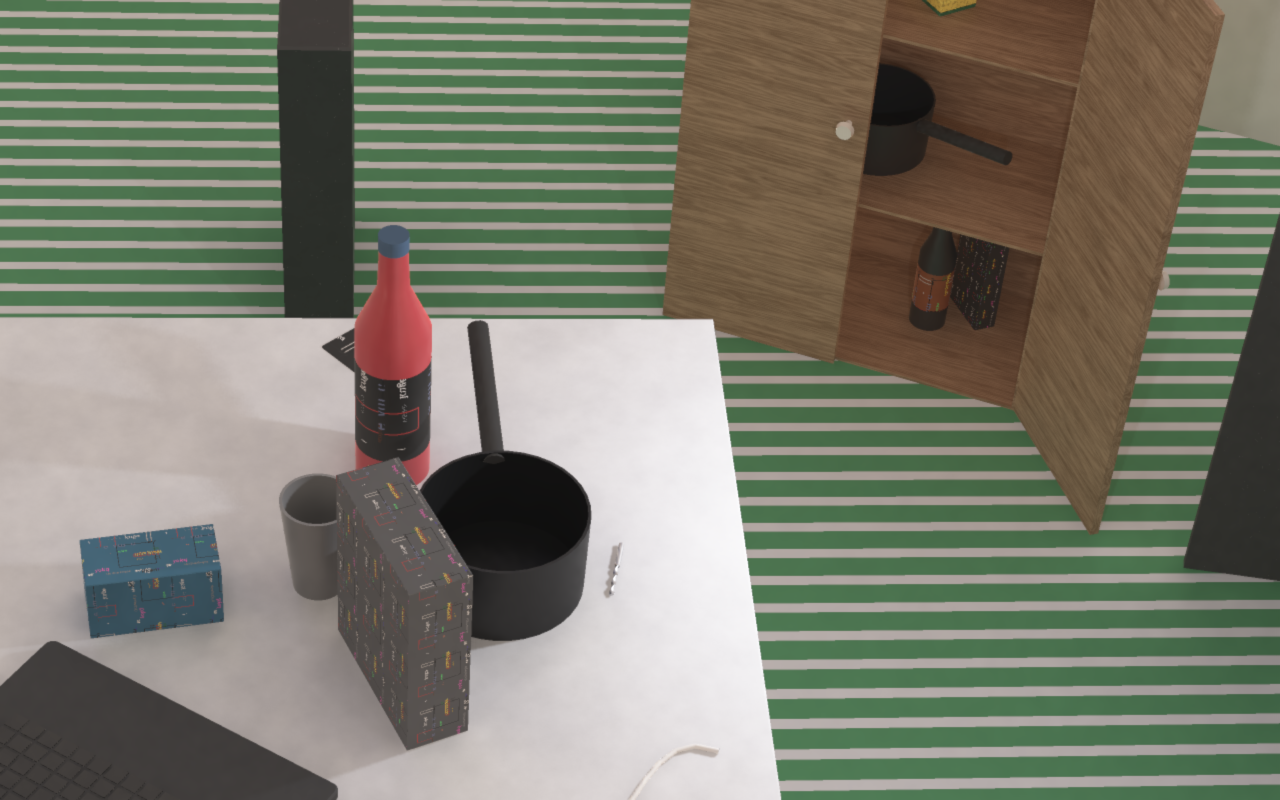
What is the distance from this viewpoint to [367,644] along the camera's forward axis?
254.7 centimetres

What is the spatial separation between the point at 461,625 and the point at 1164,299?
7.777 feet

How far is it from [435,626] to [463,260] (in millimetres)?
2124

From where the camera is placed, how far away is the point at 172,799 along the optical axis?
244.4 cm

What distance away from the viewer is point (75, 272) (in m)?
4.418

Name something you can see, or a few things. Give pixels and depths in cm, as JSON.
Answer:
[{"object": "box", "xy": [152, 580], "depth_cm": 256.8}, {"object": "cup", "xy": [311, 534], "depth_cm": 258.4}]

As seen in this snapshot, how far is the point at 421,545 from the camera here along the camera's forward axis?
243.1cm

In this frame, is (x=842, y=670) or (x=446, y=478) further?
(x=842, y=670)

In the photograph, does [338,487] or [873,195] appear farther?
[873,195]

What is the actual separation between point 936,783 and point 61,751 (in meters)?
1.568

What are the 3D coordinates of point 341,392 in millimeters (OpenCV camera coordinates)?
(-314, -8, 2884)

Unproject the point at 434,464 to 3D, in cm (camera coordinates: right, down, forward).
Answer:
(-21.1, 6.6, 281.1)

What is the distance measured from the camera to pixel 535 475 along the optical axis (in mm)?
2703

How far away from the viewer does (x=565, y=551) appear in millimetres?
2723

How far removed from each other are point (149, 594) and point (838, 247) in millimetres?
1856

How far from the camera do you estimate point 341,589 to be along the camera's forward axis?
8.461 feet

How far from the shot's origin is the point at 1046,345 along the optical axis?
4.149 m

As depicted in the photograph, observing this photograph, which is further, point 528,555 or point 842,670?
point 842,670
